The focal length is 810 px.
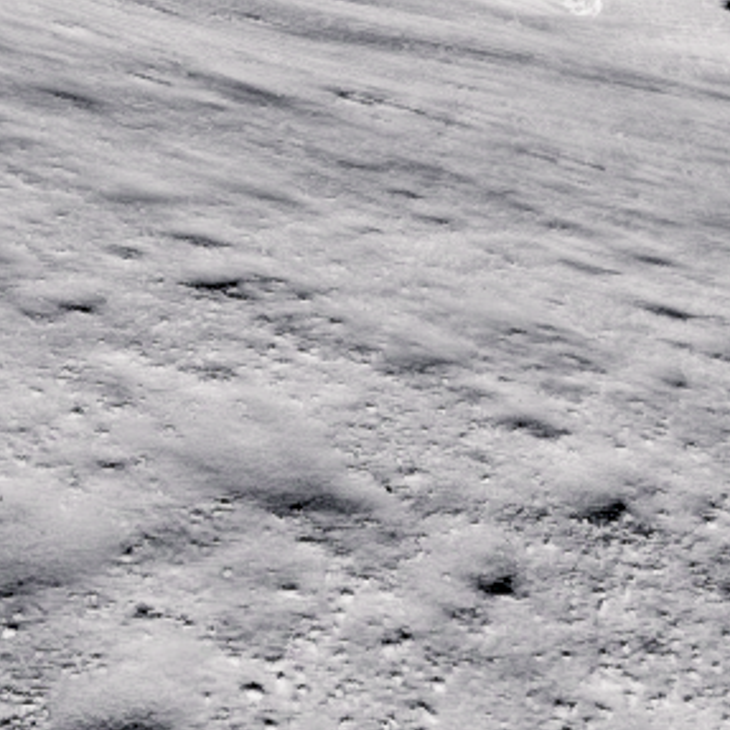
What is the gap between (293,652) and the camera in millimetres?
4583

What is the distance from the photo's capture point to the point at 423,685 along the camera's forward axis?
15.0 ft

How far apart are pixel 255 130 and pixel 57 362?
7.75m

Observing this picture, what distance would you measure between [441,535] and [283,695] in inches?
64.7

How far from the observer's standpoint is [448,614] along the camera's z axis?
5041 mm

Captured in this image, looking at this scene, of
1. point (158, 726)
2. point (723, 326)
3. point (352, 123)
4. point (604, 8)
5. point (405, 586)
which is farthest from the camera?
point (604, 8)

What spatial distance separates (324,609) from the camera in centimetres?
488

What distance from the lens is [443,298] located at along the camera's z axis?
9034mm

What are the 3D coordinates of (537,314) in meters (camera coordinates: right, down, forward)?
(1.99, -0.63, 9.25)

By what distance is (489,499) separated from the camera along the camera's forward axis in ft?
20.0

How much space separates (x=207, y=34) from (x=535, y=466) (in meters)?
17.4

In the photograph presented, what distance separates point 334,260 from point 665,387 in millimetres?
3813

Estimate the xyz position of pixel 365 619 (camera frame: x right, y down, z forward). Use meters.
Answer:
(0.02, 1.35, 4.88)

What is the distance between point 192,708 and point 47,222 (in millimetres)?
5773

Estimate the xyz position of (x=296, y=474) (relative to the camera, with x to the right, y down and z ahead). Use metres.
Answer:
(-0.45, 0.70, 5.90)

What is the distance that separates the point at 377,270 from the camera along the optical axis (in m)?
9.29

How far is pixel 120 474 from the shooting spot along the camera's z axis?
5.50m

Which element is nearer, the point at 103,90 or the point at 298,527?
the point at 298,527

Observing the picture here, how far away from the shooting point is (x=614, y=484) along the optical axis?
21.7ft

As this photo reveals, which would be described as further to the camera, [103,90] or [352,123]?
[352,123]

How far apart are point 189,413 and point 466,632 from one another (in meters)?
2.54

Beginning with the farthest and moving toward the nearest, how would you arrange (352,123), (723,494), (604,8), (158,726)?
(604,8) → (352,123) → (723,494) → (158,726)
